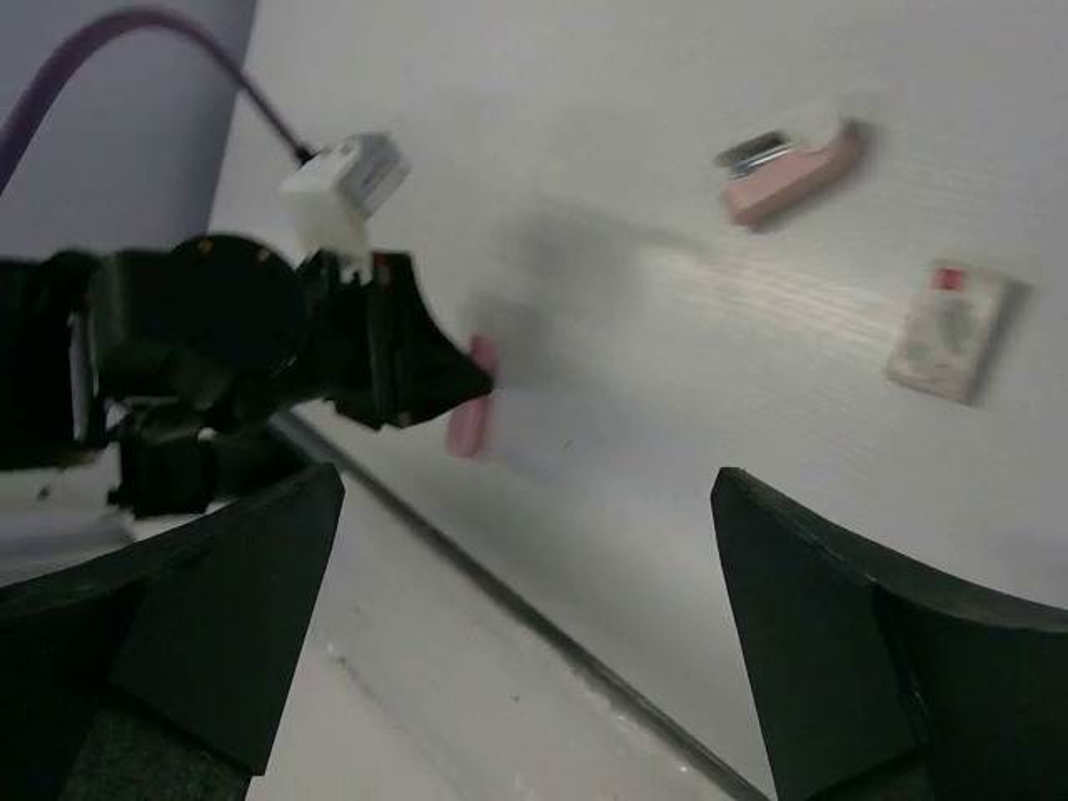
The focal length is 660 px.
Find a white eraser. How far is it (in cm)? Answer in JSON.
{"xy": [952, 331], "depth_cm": 26.8}
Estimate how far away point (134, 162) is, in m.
0.697
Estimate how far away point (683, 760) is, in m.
0.351
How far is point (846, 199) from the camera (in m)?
0.310
